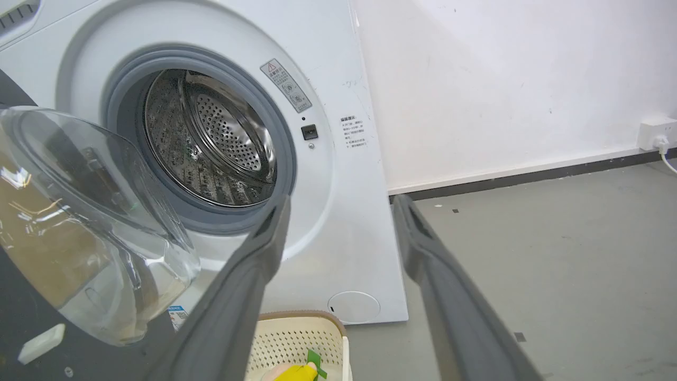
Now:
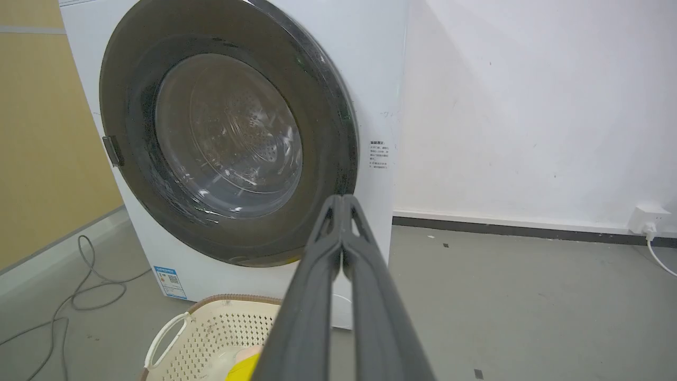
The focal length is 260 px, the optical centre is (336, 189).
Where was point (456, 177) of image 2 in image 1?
[449, 139]
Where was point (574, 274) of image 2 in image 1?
[595, 207]
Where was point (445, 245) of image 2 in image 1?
[455, 211]
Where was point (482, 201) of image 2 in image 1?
[482, 157]
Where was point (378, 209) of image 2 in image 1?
[367, 191]
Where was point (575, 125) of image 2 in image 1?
[558, 53]
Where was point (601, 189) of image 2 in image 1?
[601, 113]
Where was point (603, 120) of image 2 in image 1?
[586, 41]
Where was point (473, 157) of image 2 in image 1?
[461, 114]
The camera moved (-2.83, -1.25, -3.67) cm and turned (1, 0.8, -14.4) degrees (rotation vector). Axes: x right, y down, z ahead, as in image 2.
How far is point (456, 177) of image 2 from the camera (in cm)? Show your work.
Same point in image 1: (449, 139)
Lens distortion: small
Corrected for the turn = (449, 139) rotated by (-1, -0.8, 14.4) degrees = (453, 173)
Parallax in y = 173 − 177 = -4 px, too small to triangulate
Depth ≈ 92.6 cm
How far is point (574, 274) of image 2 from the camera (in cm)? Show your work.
Same point in image 1: (595, 207)
Lens distortion: too large to triangulate
Depth ≈ 78.9 cm
